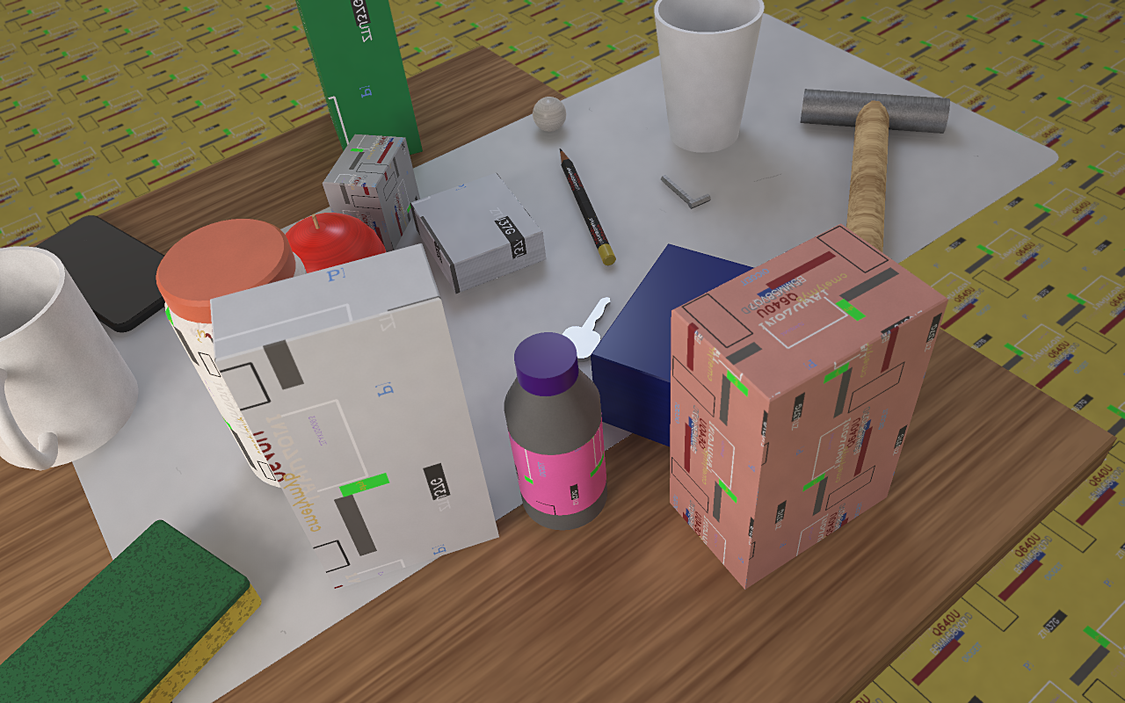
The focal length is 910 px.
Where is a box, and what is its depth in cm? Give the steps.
Position in the image: (359, 411)
Endpoints: (260, 447), (463, 393)
Size in pixels = sqrt((463 - 260)**2 + (447 - 393)**2) = 210 px
Real size ~ 9.0 cm
Distance from the camera = focal length * real size / size in pixels = 910 * 9.0 / 210 = 39.0 cm
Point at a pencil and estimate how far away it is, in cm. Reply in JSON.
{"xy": [587, 211], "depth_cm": 67.5}
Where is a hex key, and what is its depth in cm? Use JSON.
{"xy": [685, 195], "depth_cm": 68.5}
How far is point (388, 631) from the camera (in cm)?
46.6
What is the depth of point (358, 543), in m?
0.462
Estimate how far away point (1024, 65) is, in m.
2.448
